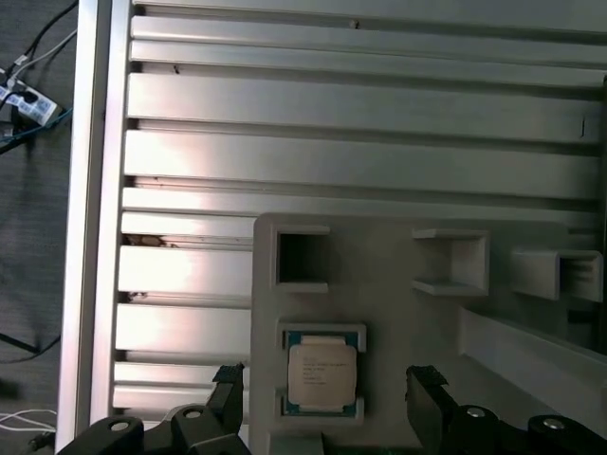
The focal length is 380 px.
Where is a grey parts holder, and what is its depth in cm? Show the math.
Position in the image: (544, 274)
Edges: (556, 300), (557, 251)
Apparent size = √((557 − 556)² + (300 − 251)²) = 49 px
Real size ≈ 2.9 cm
Depth = focal length × real size / apparent size = 380 × 2.9 / 49 = 22.5 cm
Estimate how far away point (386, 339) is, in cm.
25.3
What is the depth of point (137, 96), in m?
0.256
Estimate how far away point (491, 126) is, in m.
0.262
